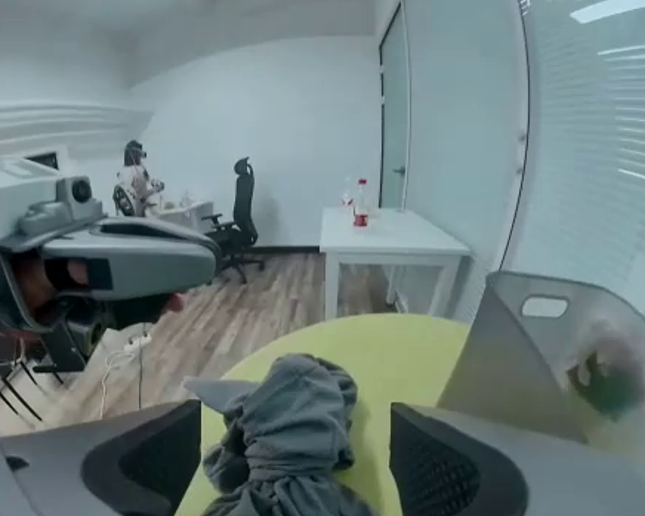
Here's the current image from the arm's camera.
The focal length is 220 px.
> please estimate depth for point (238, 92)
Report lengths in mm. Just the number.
2149
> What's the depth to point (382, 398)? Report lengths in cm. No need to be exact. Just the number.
32
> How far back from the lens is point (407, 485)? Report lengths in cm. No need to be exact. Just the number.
6
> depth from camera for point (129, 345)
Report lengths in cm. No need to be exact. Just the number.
124
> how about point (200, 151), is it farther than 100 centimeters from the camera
yes
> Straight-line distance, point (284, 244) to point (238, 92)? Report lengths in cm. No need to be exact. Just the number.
187
